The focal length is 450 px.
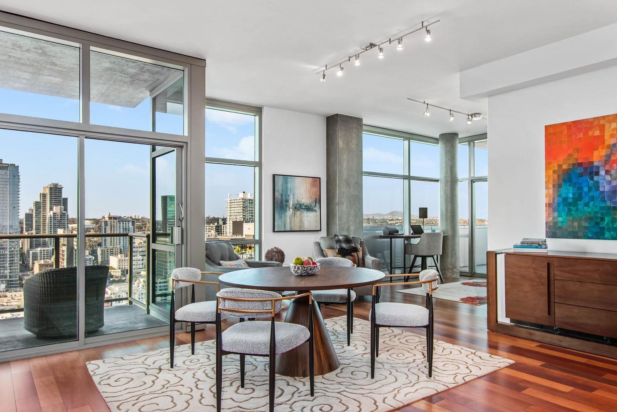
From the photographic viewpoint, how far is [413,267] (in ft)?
27.7

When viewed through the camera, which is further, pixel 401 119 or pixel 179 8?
pixel 401 119

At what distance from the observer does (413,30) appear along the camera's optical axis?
4.12 metres

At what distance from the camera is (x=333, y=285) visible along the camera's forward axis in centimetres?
309

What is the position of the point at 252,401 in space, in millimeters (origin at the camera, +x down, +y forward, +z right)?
(1277, 2954, -363)

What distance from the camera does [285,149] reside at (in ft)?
23.7

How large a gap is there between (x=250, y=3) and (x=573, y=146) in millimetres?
3372

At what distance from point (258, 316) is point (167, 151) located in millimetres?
2019

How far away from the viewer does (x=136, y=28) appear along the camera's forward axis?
14.0 feet

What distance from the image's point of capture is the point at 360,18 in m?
3.94

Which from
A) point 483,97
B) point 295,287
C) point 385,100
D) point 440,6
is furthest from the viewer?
point 385,100

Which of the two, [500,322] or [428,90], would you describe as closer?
[500,322]

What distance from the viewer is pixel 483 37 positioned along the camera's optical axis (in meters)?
4.23

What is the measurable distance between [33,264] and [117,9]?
2.33 meters

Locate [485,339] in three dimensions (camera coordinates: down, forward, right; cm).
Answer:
(132, 432, 176)

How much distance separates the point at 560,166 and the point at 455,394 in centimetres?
275

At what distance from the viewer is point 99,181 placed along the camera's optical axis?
14.8ft

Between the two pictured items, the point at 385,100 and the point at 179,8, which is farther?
the point at 385,100

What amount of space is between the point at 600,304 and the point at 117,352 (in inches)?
170

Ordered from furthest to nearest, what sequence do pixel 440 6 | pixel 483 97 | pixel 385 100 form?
pixel 385 100
pixel 483 97
pixel 440 6

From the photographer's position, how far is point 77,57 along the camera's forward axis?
4397 millimetres

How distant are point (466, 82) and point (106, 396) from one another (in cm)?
475

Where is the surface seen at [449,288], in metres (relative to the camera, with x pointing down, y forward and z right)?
(1.40, 7.51, 2.42)
